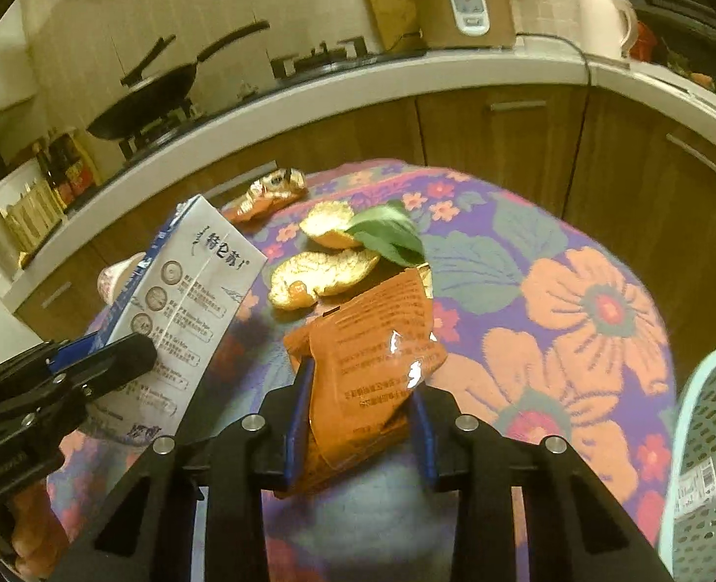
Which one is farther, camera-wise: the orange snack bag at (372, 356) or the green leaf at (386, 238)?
The green leaf
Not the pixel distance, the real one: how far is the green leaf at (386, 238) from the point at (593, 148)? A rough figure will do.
Roughly 66 centimetres
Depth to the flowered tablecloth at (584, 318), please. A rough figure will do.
Roughly 14 centimetres
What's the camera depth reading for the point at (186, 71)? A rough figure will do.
Roughly 46 centimetres
